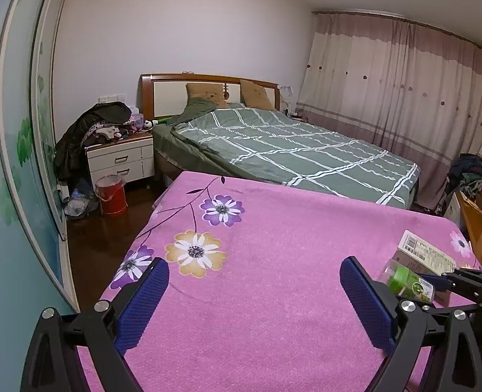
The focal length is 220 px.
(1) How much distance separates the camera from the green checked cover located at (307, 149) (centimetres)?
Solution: 145.4 centimetres
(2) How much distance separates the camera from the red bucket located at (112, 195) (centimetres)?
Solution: 141.4 centimetres
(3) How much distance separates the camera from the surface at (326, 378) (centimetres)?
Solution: 12.5 centimetres
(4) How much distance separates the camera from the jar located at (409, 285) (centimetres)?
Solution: 16.0 centimetres
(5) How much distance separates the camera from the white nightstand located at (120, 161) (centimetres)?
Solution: 156.7 centimetres
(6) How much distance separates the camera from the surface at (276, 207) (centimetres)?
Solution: 34.0 centimetres
